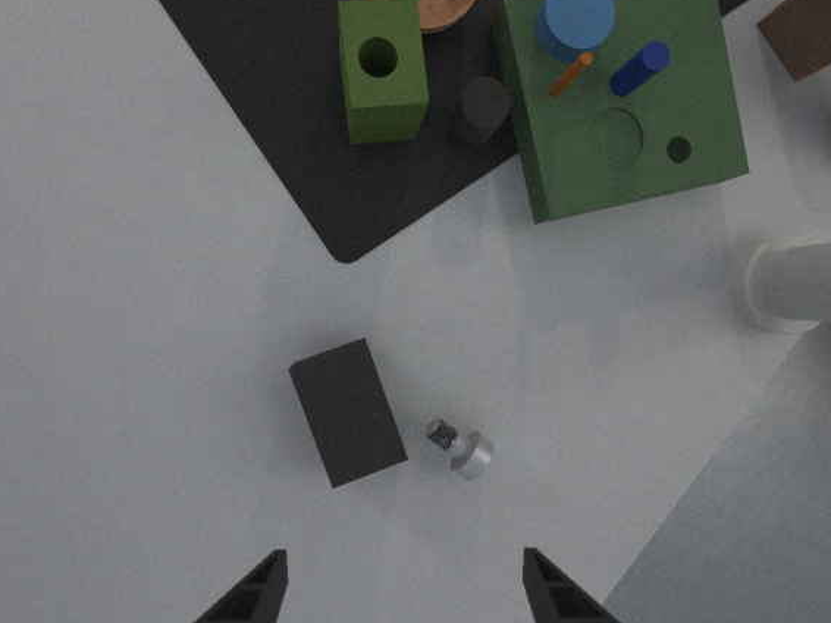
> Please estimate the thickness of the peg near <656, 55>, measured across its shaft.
2 centimeters
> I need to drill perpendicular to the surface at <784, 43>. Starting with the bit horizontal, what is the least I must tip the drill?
0 deg
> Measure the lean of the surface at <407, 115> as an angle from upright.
0 deg
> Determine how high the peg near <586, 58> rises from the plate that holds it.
5 centimeters
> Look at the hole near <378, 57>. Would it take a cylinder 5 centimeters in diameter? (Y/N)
N
